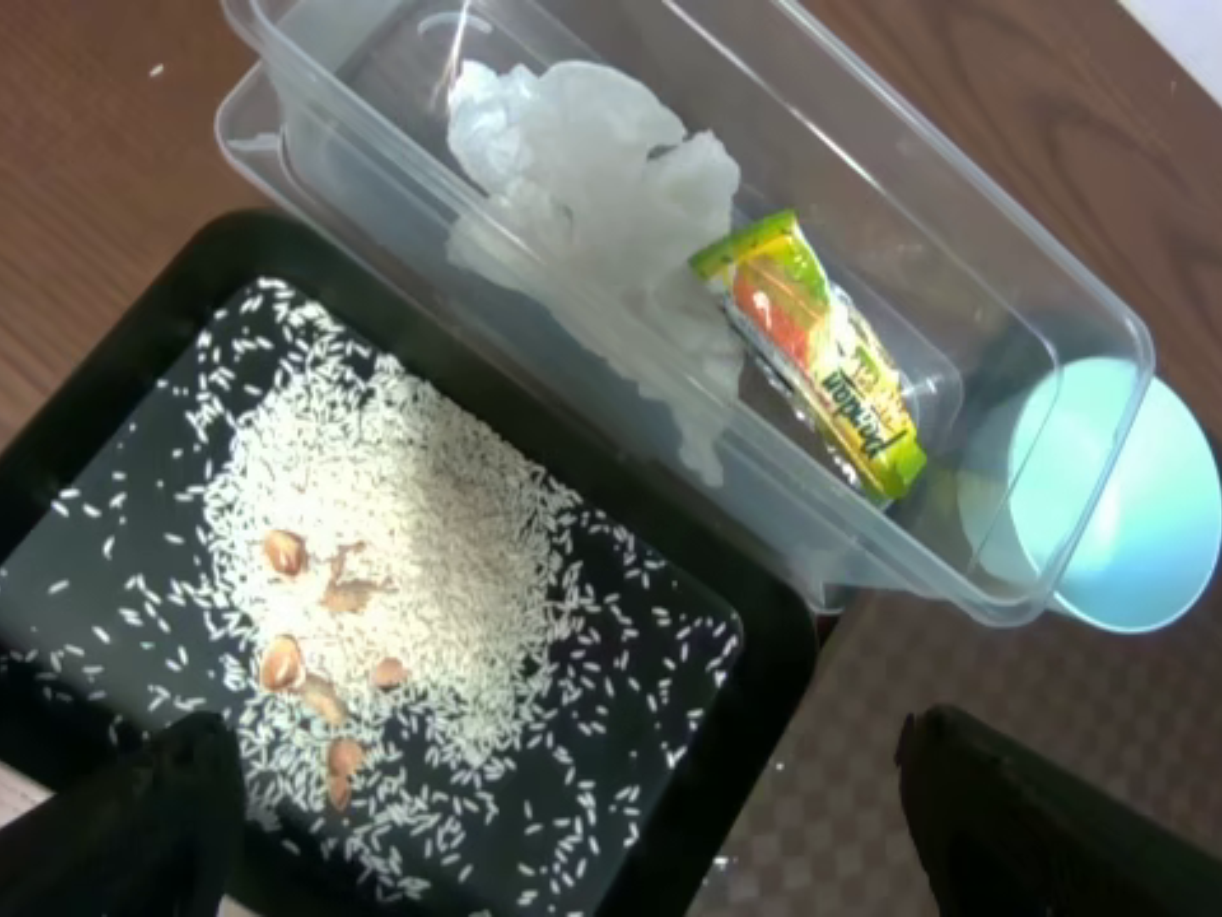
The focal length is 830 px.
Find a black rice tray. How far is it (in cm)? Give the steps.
Pixel: (546, 689)
Edge pixels: (36, 420), (708, 858)
Apparent span = √((708 - 36)² + (858 - 420)²) = 802 px
True span ≈ 28.5 cm
Distance from the camera = focal length · true span / apparent span = 830 · 28.5 / 802 = 29.5 cm
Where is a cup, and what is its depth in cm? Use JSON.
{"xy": [1134, 582], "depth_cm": 37.4}
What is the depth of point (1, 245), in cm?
29.4
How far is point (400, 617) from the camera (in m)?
0.311
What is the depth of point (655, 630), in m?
0.339
